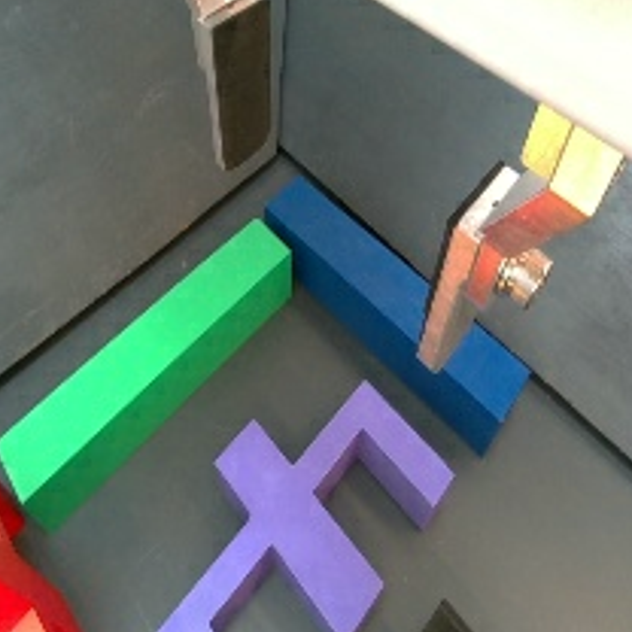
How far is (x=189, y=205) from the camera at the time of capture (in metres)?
0.385

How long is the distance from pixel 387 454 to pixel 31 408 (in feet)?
0.770

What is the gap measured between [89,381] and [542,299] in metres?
0.297

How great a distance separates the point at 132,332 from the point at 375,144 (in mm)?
214

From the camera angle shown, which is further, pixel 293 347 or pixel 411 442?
pixel 293 347

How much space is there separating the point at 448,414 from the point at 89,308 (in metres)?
0.264

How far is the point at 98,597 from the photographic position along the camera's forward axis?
10.15 inches

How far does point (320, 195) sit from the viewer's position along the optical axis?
36.1 cm

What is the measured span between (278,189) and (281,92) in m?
0.071

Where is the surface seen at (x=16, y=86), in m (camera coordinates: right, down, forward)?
(-0.202, -0.116, 0.314)

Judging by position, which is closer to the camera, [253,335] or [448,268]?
[448,268]

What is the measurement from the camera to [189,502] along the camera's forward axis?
0.285m

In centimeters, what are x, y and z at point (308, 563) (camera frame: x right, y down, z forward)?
(-0.4, 9.5, 24.2)

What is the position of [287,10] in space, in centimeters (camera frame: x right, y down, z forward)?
(-2.6, -20.4, 42.4)

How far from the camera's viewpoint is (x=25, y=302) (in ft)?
1.046

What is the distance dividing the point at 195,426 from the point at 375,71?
24.4cm

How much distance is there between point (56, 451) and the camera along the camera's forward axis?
25.9 cm

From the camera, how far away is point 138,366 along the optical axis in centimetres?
28.7

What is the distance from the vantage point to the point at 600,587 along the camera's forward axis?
270 mm

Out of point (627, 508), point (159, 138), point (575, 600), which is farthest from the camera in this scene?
point (159, 138)

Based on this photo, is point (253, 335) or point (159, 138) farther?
point (159, 138)

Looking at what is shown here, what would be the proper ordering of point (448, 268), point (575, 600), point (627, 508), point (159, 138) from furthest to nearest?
point (159, 138), point (627, 508), point (575, 600), point (448, 268)

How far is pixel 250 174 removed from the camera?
0.418 m
